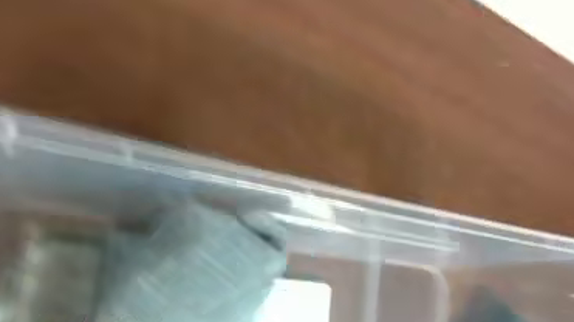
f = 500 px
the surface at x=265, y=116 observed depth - 14.8in
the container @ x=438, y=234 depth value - 12.7in
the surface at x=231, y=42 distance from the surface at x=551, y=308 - 11.6in
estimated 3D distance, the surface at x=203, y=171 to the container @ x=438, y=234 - 6.7in
